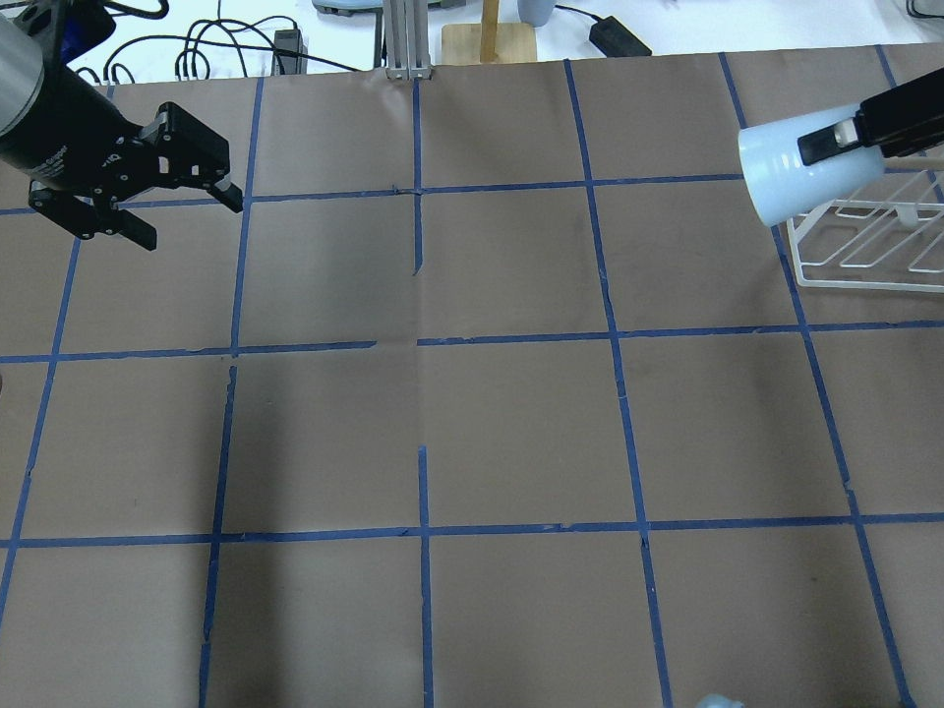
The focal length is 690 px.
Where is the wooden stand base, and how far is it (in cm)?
(491, 40), 114.4 cm
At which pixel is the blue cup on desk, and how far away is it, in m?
(532, 13), 1.178 m
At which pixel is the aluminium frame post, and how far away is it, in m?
(408, 57), 1.028 m
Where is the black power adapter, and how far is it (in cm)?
(607, 34), 115.7 cm
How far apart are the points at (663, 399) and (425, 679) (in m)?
0.425
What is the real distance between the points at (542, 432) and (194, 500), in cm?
42.4
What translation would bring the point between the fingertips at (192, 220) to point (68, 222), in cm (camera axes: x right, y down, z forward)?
-8.5, 0.9, -3.8
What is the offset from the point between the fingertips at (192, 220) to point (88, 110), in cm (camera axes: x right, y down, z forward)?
-2.6, -4.5, -13.3
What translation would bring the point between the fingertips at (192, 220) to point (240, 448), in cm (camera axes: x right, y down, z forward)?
-2.2, 22.8, 26.2
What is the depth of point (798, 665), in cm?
71.4
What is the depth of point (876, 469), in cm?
79.0
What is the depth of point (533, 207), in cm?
95.7
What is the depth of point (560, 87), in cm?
104.2
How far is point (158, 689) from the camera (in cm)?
73.3
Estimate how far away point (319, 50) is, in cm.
121.4
